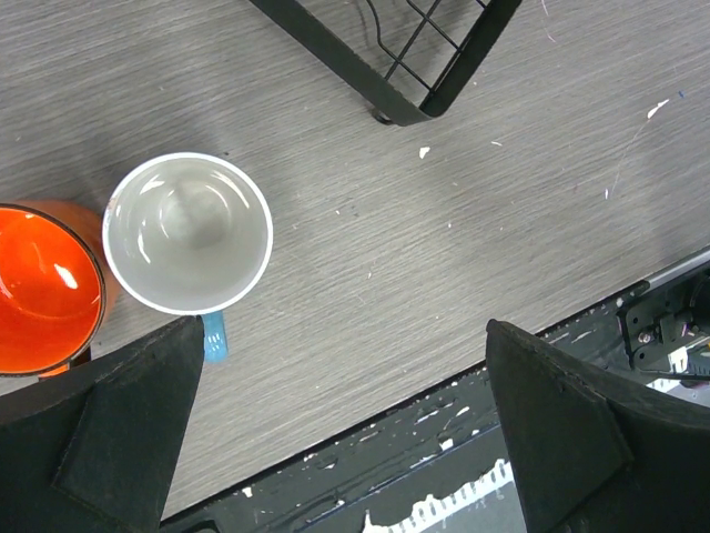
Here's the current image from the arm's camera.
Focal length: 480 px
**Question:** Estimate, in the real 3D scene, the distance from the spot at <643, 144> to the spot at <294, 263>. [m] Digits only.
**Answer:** 0.336

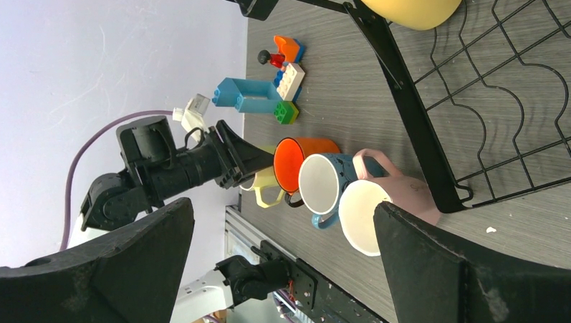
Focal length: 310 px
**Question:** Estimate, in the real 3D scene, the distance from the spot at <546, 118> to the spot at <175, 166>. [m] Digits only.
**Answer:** 0.438

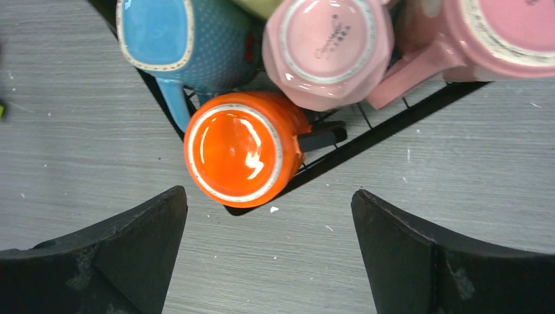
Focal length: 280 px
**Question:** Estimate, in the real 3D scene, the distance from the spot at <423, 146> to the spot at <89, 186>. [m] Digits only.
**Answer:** 0.406

